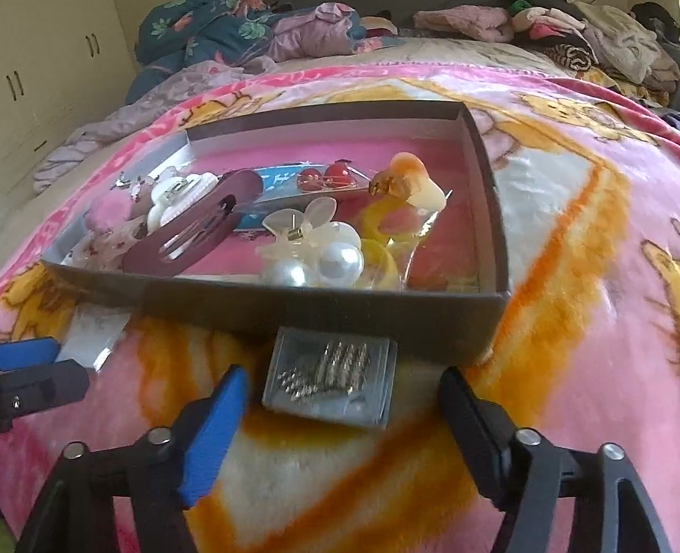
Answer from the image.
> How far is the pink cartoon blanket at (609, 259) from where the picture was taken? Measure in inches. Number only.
5.3
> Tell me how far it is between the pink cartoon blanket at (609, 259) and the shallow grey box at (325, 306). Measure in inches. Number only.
6.3
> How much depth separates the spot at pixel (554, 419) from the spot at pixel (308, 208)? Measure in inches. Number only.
1.7
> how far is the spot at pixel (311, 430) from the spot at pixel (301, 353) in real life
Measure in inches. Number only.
1.3
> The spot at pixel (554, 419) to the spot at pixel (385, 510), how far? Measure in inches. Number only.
2.8
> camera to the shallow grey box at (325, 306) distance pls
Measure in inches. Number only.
4.2
